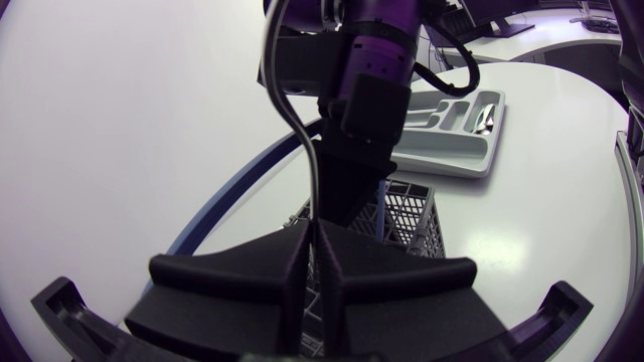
**what is distance of the organizer seen at [449, 115] to the camera**
40.6 cm

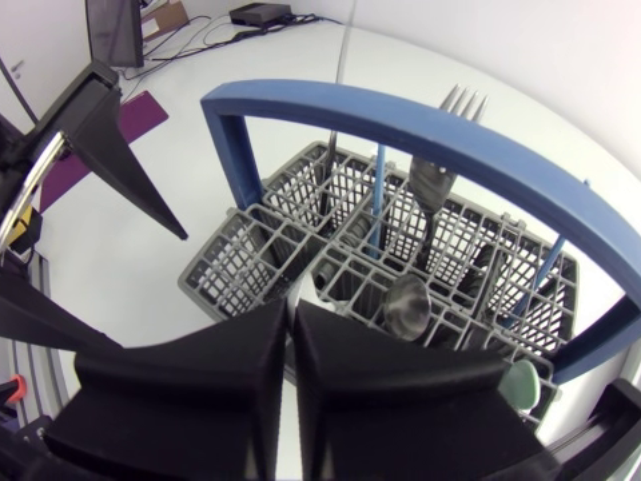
**what is distance of the blue handle seen at [440, 134] to the camera**
7.3 cm

